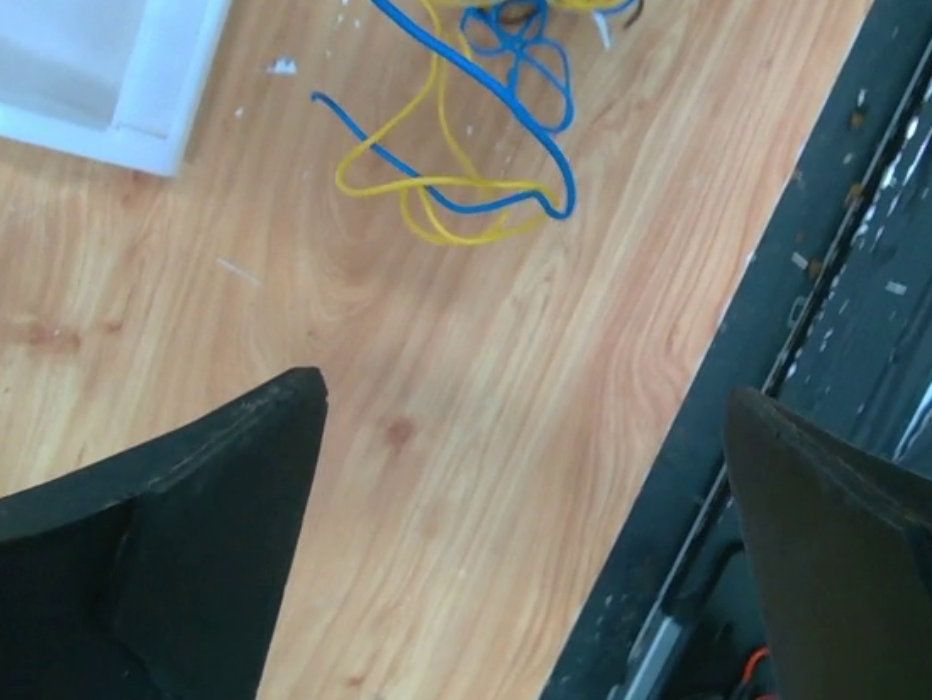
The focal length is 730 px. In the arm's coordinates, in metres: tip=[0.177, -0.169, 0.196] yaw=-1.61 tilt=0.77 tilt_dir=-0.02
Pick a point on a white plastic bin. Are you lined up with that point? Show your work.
White plastic bin: pixel (19, 4)
Going straight down, the gripper lands at: (535, 299)
Gap right in the picture ≈ -0.227 m
Gap up in the picture ≈ 0.127 m
Picture right, in the arm's axes = (cos(yaw), sin(yaw)) = (cos(-1.61), sin(-1.61)) = (-0.039, -0.999)
Picture up, in the arm's axes = (-sin(yaw), cos(yaw)) = (0.999, -0.039)
Move = gap right × picture right + gap up × picture up = -0.227 × (-0.039, -0.999) + 0.127 × (0.999, -0.039) = (0.136, 0.222) m
Goal = tip + move = (0.177, -0.169) + (0.136, 0.222) = (0.313, 0.053) m
Length of the move = √(0.136² + 0.222²) = 0.260 m
Lined up (within 0.02 m)? 0.260 ≥ 0.02, so no
